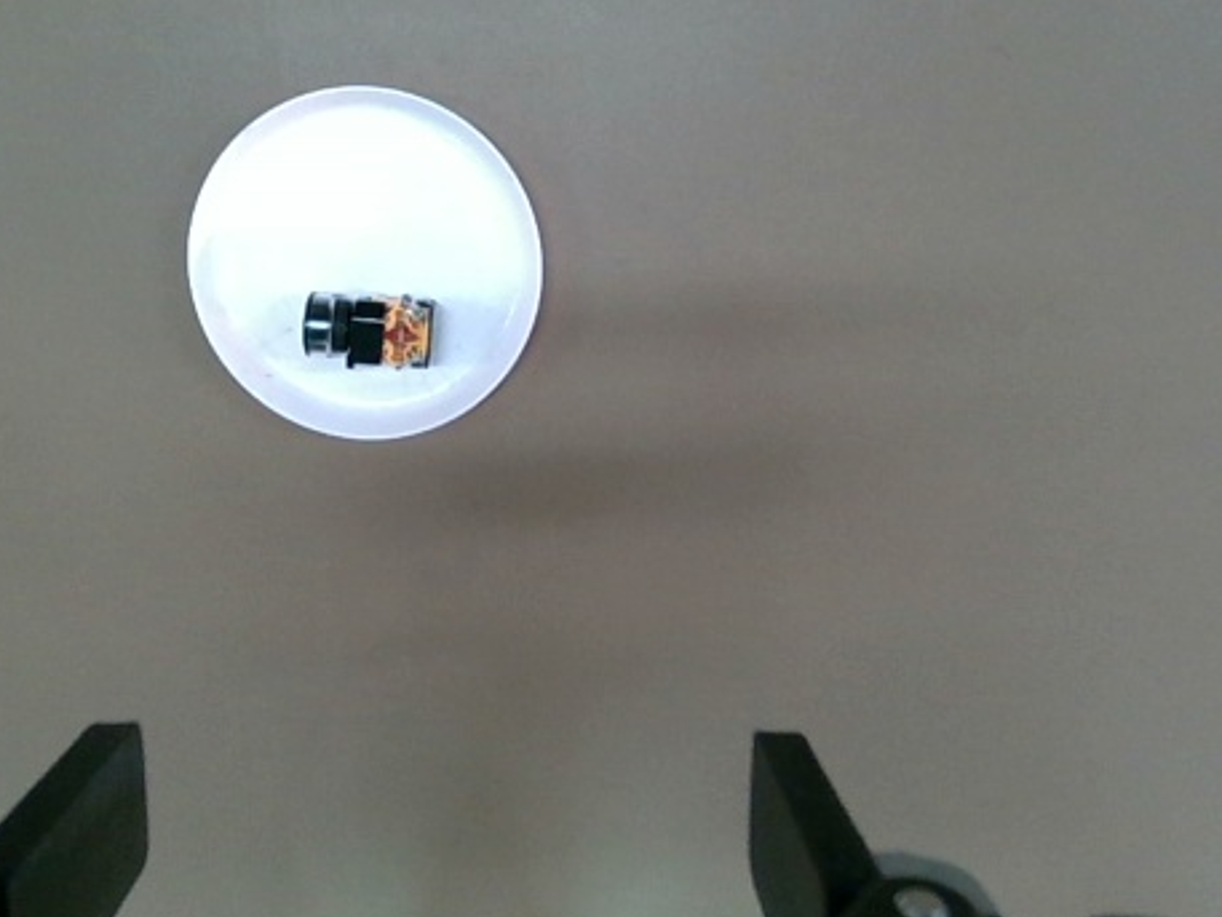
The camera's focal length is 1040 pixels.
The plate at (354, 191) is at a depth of 547 mm.
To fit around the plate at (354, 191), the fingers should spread 185 mm.
